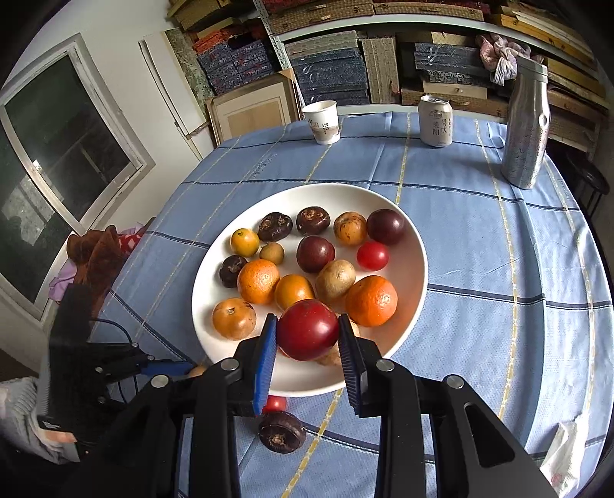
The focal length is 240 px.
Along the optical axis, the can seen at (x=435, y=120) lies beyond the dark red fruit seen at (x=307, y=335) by 20.4 cm.
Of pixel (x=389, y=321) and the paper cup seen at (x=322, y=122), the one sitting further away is the paper cup seen at (x=322, y=122).
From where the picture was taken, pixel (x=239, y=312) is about 21.6 cm away.
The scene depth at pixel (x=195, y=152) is 133.5 cm.
